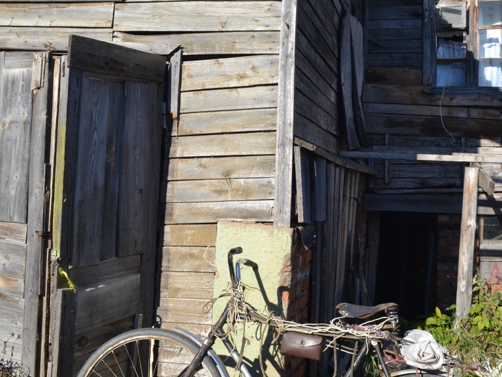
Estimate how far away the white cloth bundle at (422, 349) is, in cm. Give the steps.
Opposite edges: (399, 350), (443, 350)
True size ≈ 24.1 cm
Size in the image = 443 - 399 = 44 px
Focal length ≈ 600 px
Distance = focal length · true size / size in the image = 600 · 24.1 / 44 = 328.6 cm
